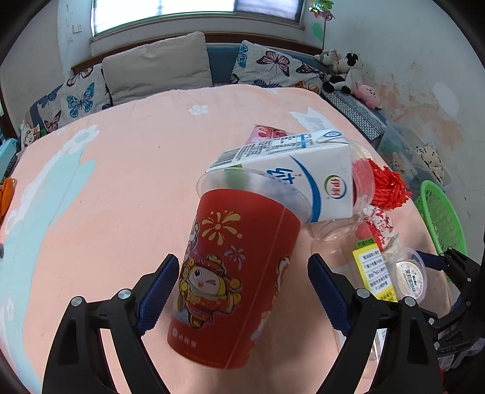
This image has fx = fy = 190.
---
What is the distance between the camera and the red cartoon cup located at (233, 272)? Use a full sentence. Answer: The distance from the camera to the red cartoon cup located at (233, 272) comes out to 9.0 centimeters.
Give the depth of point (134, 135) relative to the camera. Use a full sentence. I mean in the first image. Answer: From the lens, point (134, 135) is about 25.6 centimeters away.
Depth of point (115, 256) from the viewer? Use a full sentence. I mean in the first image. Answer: The range from the camera to point (115, 256) is 14.7 centimeters.
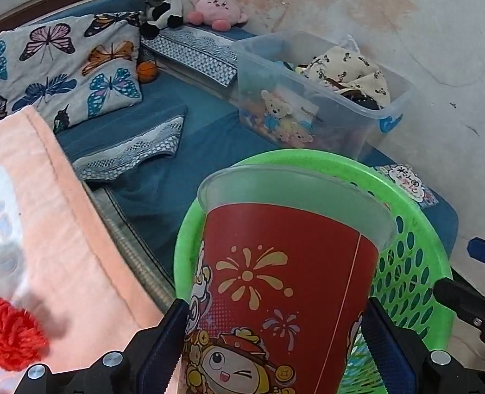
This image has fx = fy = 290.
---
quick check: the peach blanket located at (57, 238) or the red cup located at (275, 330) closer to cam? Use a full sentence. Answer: The nearer to the camera, of the peach blanket located at (57, 238) and the red cup located at (275, 330), is the red cup.
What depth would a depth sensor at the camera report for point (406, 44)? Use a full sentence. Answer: Relative to the camera, point (406, 44) sits at a depth of 59.9 centimeters.
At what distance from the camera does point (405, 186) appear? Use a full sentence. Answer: The picture puts point (405, 186) at a depth of 71.0 centimeters.
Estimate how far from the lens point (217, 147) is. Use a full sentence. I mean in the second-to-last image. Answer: The estimated depth of point (217, 147) from the camera is 24.8 centimeters.
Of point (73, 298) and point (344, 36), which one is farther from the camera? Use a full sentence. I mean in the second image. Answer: Given point (344, 36) and point (73, 298), the farther one from the lens is point (344, 36).
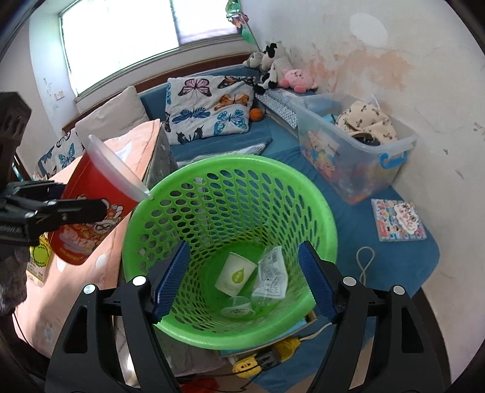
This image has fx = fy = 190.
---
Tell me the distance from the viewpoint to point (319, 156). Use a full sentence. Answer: Along the camera's viewing axis, point (319, 156) is 62.7 centimeters out.
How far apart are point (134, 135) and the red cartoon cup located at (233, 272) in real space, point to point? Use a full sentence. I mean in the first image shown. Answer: Going straight from point (134, 135) to the red cartoon cup located at (233, 272) covers 28.4 centimeters.
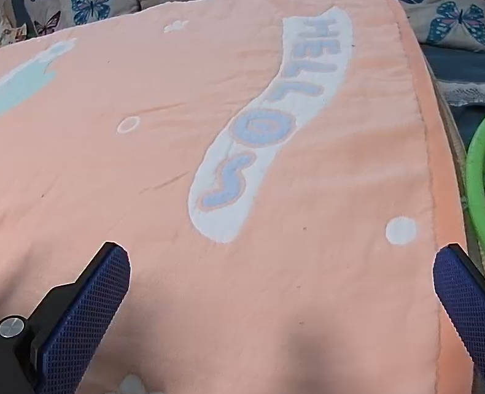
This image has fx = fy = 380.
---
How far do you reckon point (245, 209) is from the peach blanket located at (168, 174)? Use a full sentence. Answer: The distance of point (245, 209) from the peach blanket located at (168, 174) is about 7.9 centimeters.
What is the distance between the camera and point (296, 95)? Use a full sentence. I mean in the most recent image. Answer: In camera coordinates, point (296, 95) has a depth of 34.9 centimeters.
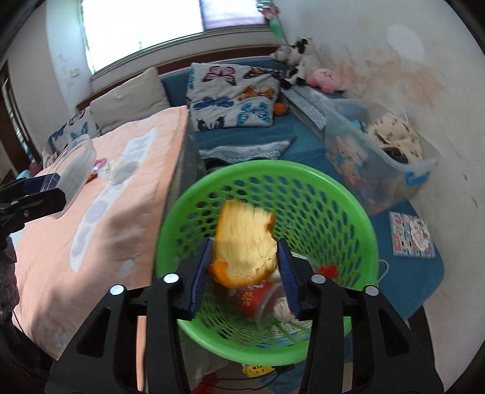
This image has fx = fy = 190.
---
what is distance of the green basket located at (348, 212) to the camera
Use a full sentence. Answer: The camera sees the green basket located at (348, 212) at a depth of 22.5 centimeters.
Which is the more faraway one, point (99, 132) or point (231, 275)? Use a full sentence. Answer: As for point (99, 132) and point (231, 275), the farther away is point (99, 132).
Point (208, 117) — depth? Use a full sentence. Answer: Judging by eye, point (208, 117) is 102.3 centimeters from the camera.
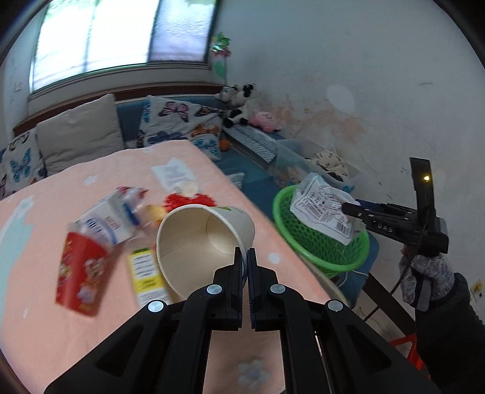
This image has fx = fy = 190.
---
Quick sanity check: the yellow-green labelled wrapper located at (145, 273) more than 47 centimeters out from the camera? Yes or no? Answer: No.
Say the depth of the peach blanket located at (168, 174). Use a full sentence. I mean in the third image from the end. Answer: Along the camera's viewing axis, the peach blanket located at (168, 174) is 30.6 centimeters out.
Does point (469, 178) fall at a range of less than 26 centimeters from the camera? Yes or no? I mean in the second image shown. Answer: No.
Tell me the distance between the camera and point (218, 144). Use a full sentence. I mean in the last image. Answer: The distance from the camera to point (218, 144) comes out to 122.7 centimeters.
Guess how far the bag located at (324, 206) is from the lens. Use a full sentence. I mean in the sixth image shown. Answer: The range from the camera to the bag located at (324, 206) is 26.2 centimeters.
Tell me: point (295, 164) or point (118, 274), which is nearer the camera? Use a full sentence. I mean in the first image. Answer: In the depth comparison of point (295, 164) and point (118, 274), the closer one is point (295, 164).
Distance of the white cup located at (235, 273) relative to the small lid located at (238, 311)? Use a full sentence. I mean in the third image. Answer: In the real scene, the small lid located at (238, 311) and the white cup located at (235, 273) are separated by 7.9 centimeters, point to point.
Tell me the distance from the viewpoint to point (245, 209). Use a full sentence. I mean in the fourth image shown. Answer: The estimated depth of point (245, 209) from the camera is 26.5 centimeters.
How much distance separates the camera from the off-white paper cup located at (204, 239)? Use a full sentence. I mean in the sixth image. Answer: The off-white paper cup located at (204, 239) has a depth from the camera of 17.4 centimeters.
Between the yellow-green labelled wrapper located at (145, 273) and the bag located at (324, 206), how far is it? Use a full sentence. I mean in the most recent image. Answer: Between the bag located at (324, 206) and the yellow-green labelled wrapper located at (145, 273), the distance is 26.1 centimeters.
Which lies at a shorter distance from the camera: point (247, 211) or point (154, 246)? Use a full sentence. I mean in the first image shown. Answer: Of point (247, 211) and point (154, 246), the shallower in depth is point (247, 211).
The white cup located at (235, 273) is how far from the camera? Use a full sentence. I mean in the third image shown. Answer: The camera is separated from the white cup located at (235, 273) by 34.9 centimeters.
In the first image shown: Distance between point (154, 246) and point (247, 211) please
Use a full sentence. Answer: A straight line from point (154, 246) to point (247, 211) would be 10.9 centimeters long.
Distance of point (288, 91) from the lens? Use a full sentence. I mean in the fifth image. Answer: Judging by eye, point (288, 91) is 102.8 centimeters from the camera.
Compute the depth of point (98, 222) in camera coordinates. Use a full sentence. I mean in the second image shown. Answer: Measured from the camera, point (98, 222) is 24.2 centimeters away.
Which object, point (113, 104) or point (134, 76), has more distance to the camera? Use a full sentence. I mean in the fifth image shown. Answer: Of the pair point (113, 104) and point (134, 76), the one farther out is point (134, 76).
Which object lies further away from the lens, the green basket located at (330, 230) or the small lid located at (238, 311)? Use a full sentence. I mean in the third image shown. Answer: Comparing how far the green basket located at (330, 230) and the small lid located at (238, 311) are from the camera, the farther is the small lid.
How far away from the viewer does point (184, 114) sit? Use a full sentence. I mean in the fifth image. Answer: The scene depth at point (184, 114) is 48.8 centimeters.
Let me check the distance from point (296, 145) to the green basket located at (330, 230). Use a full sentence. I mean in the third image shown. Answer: The straight-line distance between point (296, 145) and the green basket located at (330, 230) is 73.9 centimeters.
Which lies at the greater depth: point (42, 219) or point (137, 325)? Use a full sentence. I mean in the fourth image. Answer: For point (42, 219) versus point (137, 325), the deeper object is point (42, 219).
